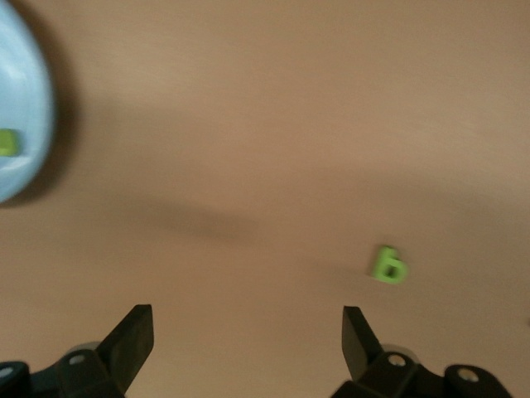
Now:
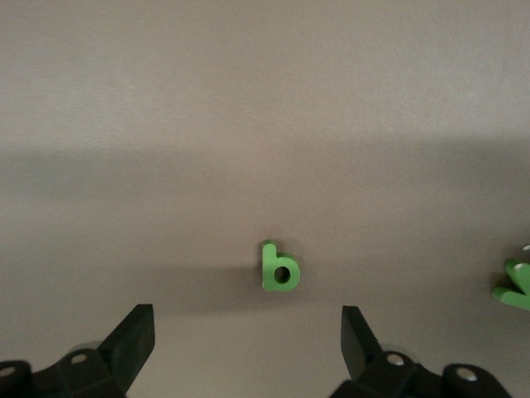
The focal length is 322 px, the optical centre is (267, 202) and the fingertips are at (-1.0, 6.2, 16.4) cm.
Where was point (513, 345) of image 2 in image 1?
out of view
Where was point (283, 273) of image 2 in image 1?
[390, 270]
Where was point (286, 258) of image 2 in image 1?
[399, 260]
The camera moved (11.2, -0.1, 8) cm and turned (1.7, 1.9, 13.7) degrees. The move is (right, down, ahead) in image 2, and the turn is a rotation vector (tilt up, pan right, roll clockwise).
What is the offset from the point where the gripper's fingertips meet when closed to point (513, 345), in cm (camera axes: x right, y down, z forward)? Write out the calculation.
Same point in image 1: out of view, so can't triangulate
Estimated depth ≈ 22.6 cm
Right of the camera = (x − centre x) × depth / focal length = (513 − 267) × 22.6 / 322 = 17.3 cm
Down from the camera = (y − centre y) × depth / focal length = (345 − 202) × 22.6 / 322 = 10.0 cm
Offset = (right, down, depth) − fingertips = (17.3, 10.0, 22.6) − (-1.0, 6.2, 16.4) = (18.3, 3.8, 6.2) cm
Would closing now pinch that exact spot? no
